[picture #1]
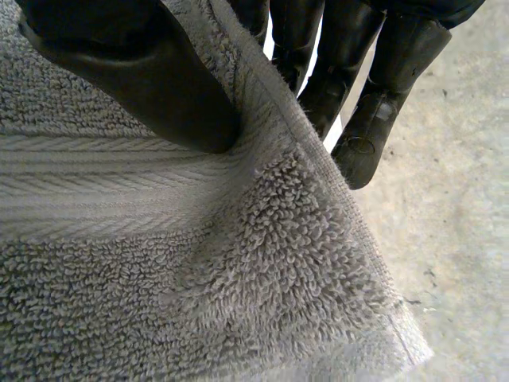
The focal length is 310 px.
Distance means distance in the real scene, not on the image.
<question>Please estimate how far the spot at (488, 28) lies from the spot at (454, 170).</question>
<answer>About 21.0 cm</answer>
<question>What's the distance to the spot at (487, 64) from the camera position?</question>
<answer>About 45.1 cm</answer>
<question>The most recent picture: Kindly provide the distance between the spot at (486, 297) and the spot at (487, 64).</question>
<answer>About 33.9 cm</answer>
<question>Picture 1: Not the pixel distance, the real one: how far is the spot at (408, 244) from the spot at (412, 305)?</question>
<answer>About 9.8 cm</answer>
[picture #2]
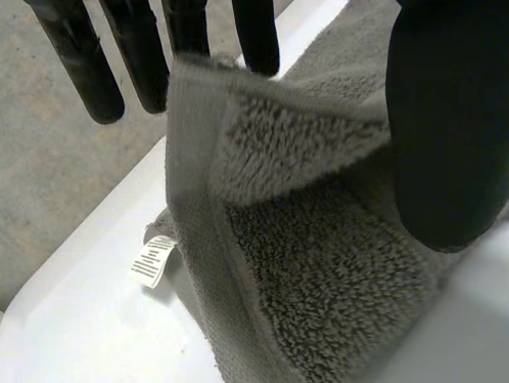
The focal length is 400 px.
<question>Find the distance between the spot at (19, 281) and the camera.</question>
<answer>About 58.3 cm</answer>
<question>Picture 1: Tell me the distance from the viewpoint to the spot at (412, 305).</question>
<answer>About 50.2 cm</answer>
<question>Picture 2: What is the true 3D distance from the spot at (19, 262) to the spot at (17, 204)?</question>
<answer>About 8.6 cm</answer>
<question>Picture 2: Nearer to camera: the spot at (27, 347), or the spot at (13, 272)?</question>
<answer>The spot at (27, 347)</answer>
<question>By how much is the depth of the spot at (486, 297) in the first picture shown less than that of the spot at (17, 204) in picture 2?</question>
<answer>11.5 cm</answer>
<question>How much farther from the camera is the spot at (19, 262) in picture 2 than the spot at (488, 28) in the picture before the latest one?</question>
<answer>12.7 cm</answer>
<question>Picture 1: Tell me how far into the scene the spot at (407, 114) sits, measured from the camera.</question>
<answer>About 51.2 cm</answer>
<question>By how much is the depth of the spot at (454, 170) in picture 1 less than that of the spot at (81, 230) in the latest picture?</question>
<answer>10.3 cm</answer>
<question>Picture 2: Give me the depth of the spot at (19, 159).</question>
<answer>About 55.0 cm</answer>
